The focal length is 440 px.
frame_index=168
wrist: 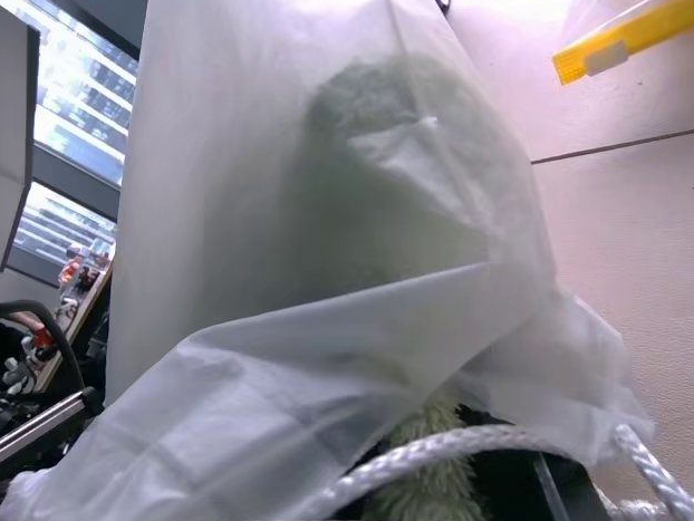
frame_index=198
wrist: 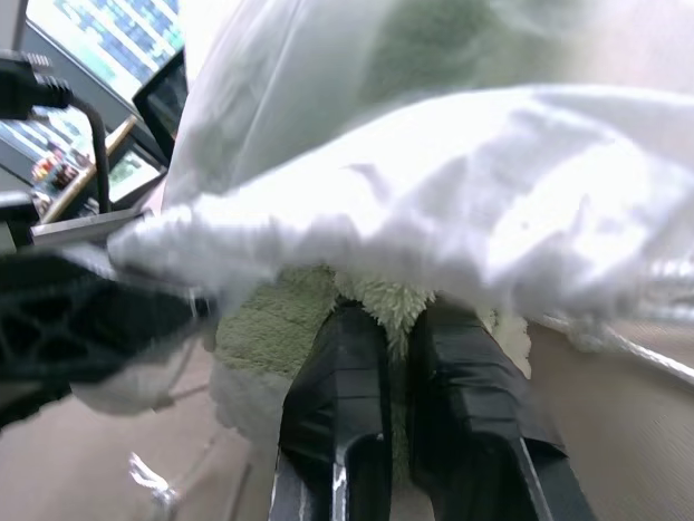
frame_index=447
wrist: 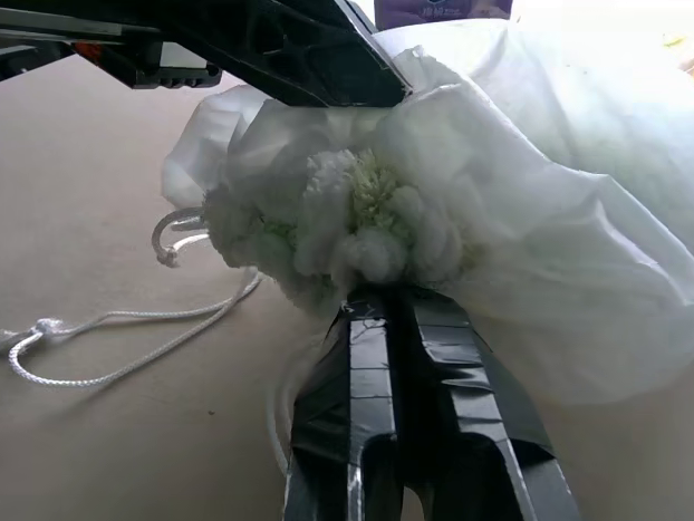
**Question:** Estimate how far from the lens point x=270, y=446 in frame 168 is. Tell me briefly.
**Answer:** Depth: 64 millimetres.

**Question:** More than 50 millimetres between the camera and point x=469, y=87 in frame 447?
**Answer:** yes

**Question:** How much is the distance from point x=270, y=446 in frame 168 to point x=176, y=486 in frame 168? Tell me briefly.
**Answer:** About 21 millimetres, straight-line.

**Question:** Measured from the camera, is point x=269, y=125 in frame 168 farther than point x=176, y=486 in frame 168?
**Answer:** yes

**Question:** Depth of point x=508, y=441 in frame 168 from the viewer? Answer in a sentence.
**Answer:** The camera is 64 millimetres from point x=508, y=441 in frame 168.

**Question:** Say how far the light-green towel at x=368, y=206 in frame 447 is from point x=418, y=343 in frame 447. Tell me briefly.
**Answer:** Around 34 millimetres, point to point.

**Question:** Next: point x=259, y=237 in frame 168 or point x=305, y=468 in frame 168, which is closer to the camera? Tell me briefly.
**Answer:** Closer: point x=305, y=468 in frame 168

